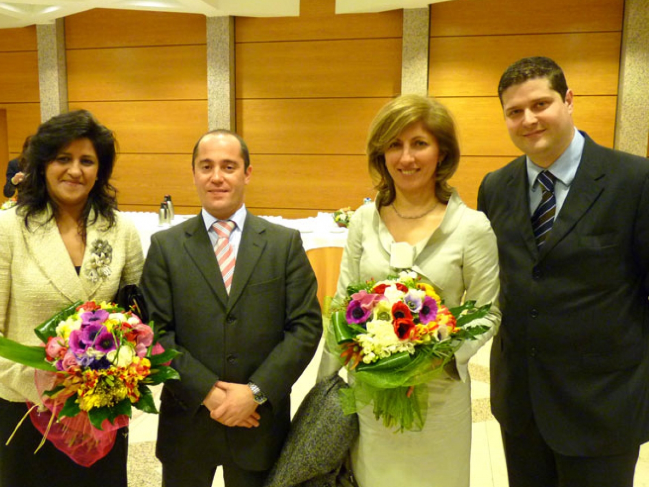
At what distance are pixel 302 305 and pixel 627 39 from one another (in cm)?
647

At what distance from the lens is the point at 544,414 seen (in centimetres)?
186

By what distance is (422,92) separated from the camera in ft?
23.6

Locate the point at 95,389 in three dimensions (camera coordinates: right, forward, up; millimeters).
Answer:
(-632, 1479, -405)

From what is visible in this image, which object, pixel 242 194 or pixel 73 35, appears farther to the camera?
pixel 73 35

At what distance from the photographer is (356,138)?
7.71 metres

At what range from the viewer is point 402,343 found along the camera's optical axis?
1461 millimetres

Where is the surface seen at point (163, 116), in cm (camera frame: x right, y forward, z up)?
(-248, 821, 195)

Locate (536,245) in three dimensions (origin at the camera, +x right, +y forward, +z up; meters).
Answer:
(0.73, 1.86, -0.01)

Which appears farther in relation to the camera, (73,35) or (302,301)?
(73,35)

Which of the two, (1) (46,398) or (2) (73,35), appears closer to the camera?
(1) (46,398)

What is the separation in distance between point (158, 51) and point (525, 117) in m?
7.42

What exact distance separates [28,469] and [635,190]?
2243 millimetres

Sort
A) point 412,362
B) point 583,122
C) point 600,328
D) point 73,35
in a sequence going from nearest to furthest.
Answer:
point 412,362 → point 600,328 → point 583,122 → point 73,35

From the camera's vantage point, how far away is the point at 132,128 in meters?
8.33

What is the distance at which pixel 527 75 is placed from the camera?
1.84 meters

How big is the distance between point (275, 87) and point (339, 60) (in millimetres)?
1011

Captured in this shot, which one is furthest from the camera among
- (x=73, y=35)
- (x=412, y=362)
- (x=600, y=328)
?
(x=73, y=35)

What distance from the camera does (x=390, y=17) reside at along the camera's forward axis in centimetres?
731

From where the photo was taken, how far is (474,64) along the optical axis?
7138mm

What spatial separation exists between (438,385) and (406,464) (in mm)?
270

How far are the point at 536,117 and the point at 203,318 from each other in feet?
4.31

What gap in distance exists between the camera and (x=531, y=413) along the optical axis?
1916mm
